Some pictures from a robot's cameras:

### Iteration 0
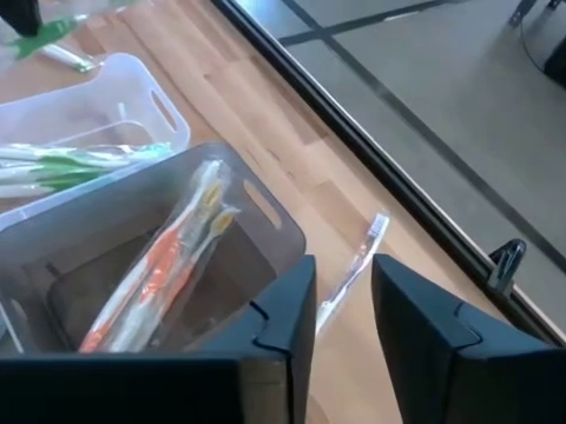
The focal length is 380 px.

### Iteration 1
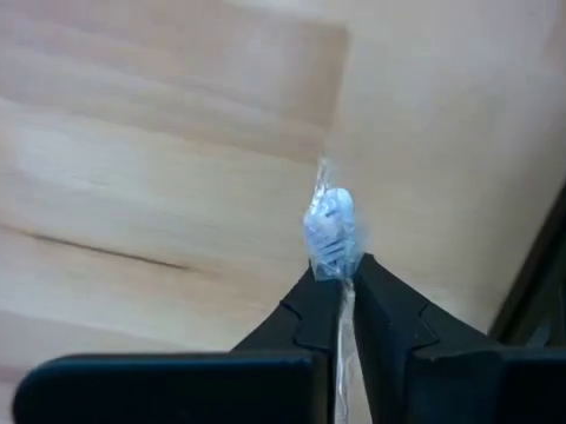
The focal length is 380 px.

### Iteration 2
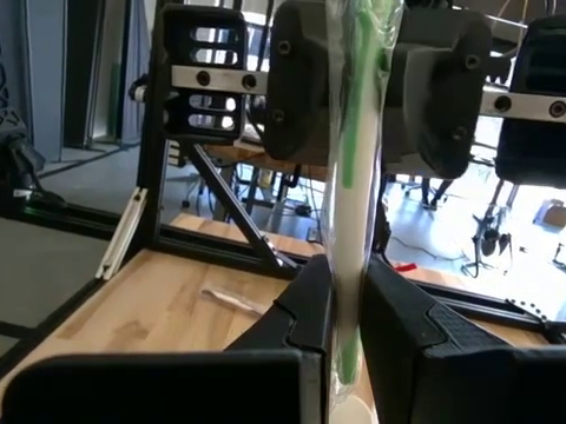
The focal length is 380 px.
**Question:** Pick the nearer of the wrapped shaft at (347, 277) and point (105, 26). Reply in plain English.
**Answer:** The wrapped shaft at (347, 277) is nearer the lens.

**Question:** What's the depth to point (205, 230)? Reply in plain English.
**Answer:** Looks like 31.1 in.

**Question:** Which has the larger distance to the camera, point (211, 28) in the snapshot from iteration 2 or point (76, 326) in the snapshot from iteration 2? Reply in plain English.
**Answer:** Point (76, 326) in the snapshot from iteration 2 is the more distant one.

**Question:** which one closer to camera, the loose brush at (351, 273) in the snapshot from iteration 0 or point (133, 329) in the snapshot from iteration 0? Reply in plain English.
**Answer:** That's point (133, 329) in the snapshot from iteration 0.

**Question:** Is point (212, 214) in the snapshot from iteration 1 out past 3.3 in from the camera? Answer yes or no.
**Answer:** Yes.

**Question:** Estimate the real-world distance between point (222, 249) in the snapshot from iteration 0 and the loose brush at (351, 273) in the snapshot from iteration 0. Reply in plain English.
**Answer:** 5.2 in or so.

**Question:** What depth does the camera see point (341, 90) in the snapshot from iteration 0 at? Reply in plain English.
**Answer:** Approximately 72.3 in.

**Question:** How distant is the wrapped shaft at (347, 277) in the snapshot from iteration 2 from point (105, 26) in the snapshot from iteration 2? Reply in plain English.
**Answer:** Straight line: 160.9 in.

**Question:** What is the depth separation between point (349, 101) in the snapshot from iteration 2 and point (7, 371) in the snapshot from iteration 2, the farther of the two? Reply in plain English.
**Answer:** 11.9 in, approximately.

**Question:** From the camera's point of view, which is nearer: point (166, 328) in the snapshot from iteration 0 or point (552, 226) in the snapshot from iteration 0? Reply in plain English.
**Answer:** Point (166, 328) in the snapshot from iteration 0 is nearer.

